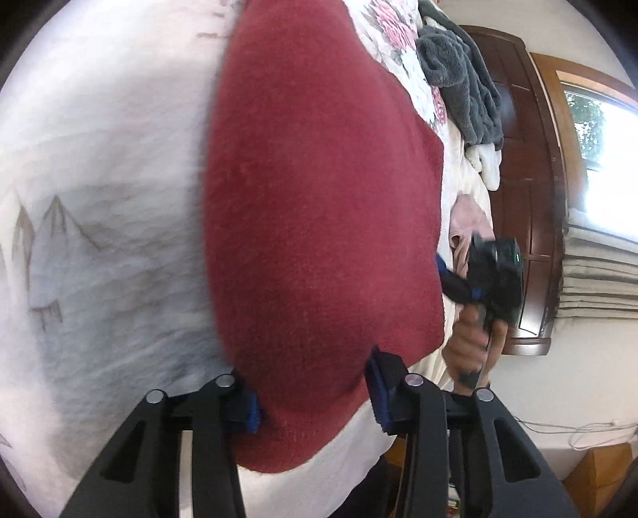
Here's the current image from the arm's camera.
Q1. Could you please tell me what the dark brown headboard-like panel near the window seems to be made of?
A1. Wood

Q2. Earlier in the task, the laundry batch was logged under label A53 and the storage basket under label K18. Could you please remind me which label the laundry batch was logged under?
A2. A53

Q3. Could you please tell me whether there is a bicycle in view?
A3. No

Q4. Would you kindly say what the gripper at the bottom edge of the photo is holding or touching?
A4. A red piece of fabric

Q5. The grey fluffy cloth at x=463, y=84 is how far from the camera, in mm?
A5. 378 millimetres

